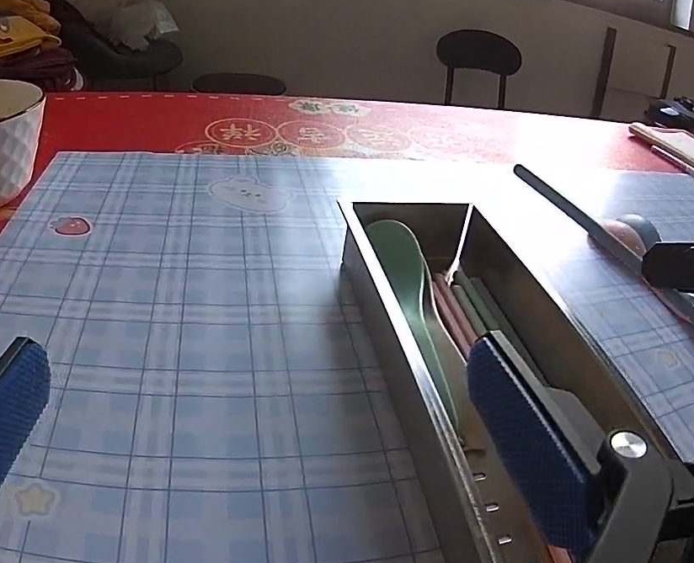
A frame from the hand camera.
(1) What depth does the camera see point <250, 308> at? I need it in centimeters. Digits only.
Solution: 27.5
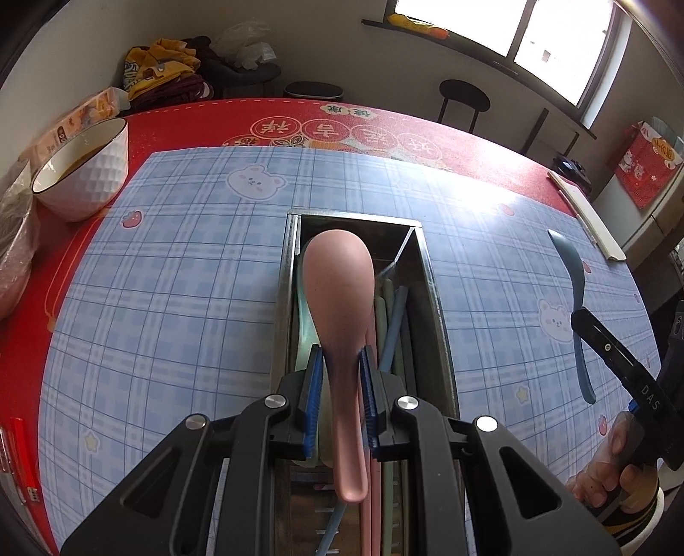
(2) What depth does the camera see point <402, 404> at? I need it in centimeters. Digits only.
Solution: 7.5
